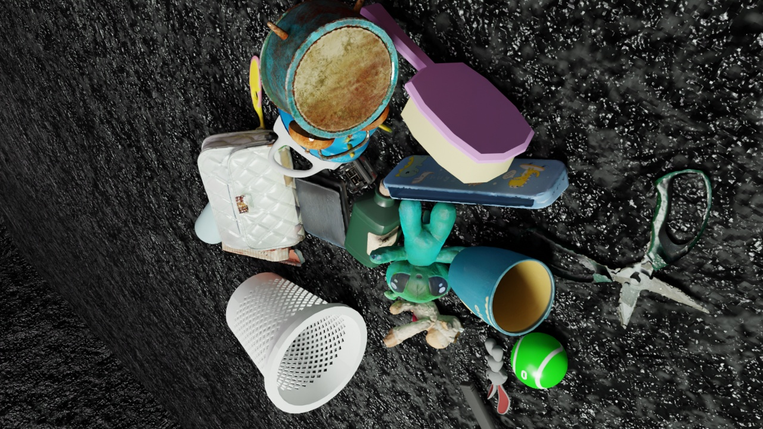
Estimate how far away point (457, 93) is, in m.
0.525
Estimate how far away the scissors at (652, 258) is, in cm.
54.0
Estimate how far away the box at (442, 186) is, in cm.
58.1
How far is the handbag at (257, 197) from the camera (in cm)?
84.3
